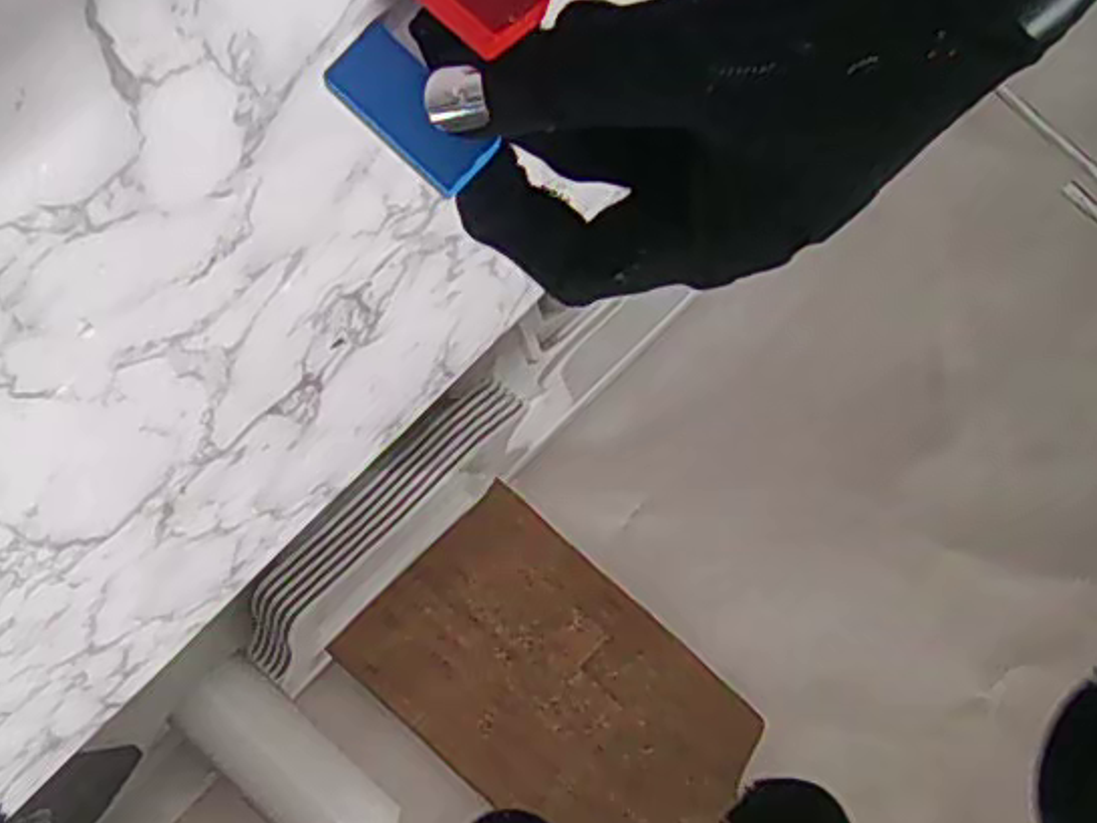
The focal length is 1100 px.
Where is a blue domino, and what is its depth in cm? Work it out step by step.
Location: (381, 73)
Edge pixels: (348, 46), (476, 174)
Size in the image = √((476 − 348)² + (174 − 46)²) = 181 px
Real size ≈ 4.4 cm
Distance from the camera = focal length × real size ÷ size in the image = 1100 × 4.4 ÷ 181 = 26.7 cm
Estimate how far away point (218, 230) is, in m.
0.290
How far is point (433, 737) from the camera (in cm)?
74.3
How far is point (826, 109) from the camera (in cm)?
24.8
